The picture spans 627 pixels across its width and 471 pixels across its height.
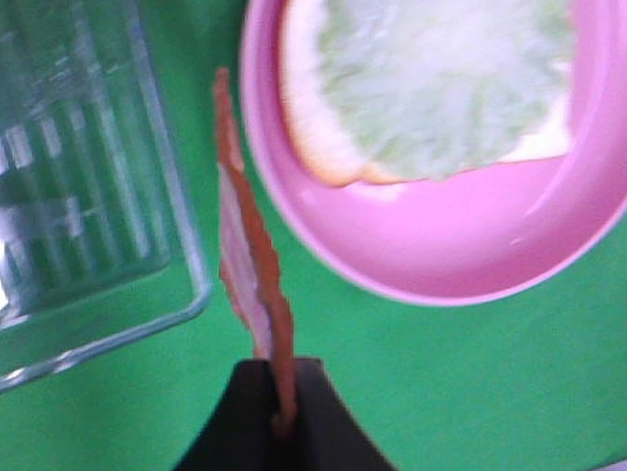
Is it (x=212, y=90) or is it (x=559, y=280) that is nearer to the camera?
(x=212, y=90)

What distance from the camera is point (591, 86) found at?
33.8 cm

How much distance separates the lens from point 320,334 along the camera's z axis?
0.326 meters

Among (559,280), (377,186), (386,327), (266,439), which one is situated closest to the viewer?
(266,439)

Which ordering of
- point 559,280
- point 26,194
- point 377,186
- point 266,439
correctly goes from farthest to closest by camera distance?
point 559,280 > point 377,186 > point 26,194 > point 266,439

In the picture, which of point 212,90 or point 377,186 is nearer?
point 212,90

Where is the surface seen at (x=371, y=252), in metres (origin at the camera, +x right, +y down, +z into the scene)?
(0.026, 0.008, 0.309)

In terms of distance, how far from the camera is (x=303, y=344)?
32.4 centimetres

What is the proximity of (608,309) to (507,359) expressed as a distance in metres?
0.065

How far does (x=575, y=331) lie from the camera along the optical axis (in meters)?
0.378

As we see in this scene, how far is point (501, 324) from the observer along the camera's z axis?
0.361m

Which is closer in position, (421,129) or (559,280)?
(421,129)

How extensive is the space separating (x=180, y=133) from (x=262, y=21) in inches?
2.31

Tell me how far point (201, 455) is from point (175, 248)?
212 millimetres

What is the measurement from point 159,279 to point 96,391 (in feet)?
0.184

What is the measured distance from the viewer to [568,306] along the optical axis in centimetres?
37.3

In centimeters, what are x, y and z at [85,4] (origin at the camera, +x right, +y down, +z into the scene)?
(-8.8, -8.9, 26.0)

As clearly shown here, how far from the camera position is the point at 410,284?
0.307 m

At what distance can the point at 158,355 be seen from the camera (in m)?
0.300

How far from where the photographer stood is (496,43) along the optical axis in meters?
0.290

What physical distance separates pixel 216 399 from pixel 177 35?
0.532 feet

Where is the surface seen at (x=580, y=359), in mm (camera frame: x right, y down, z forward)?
(145, 67, 384)

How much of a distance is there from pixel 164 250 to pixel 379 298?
10.8 centimetres
